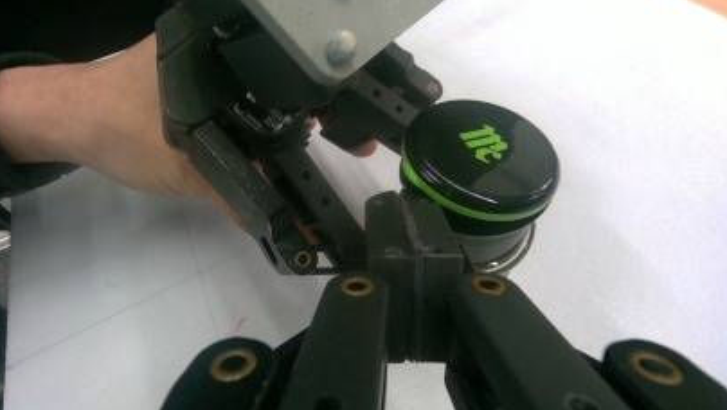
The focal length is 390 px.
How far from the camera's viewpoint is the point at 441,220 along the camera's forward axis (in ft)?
0.276

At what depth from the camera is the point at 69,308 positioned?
21.4cm

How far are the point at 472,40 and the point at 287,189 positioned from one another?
0.760 ft

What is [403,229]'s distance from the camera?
0.086 m

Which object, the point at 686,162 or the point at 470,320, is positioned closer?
the point at 470,320

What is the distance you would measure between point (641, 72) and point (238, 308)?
0.290 m

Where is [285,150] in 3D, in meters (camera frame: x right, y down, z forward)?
(-0.024, -0.017, 0.120)

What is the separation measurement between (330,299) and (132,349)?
0.181m

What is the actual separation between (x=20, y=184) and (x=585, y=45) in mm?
343

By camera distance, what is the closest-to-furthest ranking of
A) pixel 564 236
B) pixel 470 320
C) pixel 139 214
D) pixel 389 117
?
pixel 470 320
pixel 389 117
pixel 564 236
pixel 139 214

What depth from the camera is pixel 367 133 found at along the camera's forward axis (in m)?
0.155

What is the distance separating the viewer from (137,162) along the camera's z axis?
0.149 m

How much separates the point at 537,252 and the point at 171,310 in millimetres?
192

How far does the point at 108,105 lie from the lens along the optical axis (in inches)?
5.65

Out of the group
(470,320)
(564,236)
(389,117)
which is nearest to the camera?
(470,320)

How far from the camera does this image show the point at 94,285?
22.0 cm

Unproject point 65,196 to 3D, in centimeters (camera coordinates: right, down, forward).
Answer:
(-19.8, -0.5, 25.7)

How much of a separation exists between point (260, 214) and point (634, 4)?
0.332 meters

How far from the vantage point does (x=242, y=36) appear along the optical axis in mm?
89

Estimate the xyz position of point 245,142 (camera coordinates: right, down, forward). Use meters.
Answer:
(-0.035, -0.018, 0.115)

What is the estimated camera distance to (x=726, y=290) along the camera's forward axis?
179 mm

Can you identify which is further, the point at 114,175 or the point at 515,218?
the point at 114,175

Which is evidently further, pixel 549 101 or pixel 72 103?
pixel 549 101
